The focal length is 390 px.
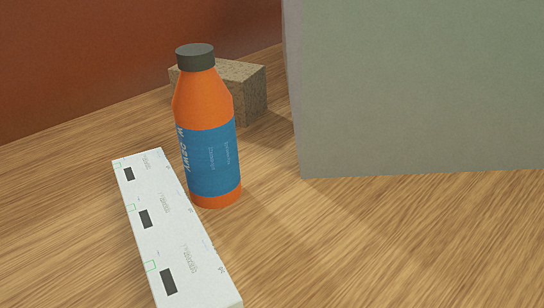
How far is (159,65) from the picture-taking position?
666 millimetres

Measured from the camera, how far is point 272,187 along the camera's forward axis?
388 mm

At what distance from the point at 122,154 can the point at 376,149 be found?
0.28 metres

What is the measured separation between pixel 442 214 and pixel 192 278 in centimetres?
22.8

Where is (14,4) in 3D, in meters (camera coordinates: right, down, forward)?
(-0.326, -0.189, 0.487)

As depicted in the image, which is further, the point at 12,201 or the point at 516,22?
the point at 12,201

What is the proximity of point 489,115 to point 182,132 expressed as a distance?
0.28 meters

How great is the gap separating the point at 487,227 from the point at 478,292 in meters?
0.07

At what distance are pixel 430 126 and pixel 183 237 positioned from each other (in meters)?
0.25

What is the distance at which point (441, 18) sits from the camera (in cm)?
30.9

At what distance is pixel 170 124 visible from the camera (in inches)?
19.72

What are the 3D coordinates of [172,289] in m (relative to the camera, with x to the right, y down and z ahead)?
(-0.064, 0.087, 0.247)

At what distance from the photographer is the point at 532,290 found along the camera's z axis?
0.28 meters

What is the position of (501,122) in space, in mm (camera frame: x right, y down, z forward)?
(218, -30, 365)

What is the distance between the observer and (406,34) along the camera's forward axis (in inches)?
12.43

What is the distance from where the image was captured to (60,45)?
543 mm

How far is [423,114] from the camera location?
358 mm

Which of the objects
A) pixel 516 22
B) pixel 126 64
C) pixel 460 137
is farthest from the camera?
pixel 126 64

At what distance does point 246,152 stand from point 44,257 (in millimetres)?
219

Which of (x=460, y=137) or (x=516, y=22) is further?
(x=460, y=137)

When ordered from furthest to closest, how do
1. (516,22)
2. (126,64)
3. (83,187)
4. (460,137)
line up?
(126,64)
(83,187)
(460,137)
(516,22)

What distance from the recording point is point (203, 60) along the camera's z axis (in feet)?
0.97

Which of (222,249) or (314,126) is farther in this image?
(314,126)
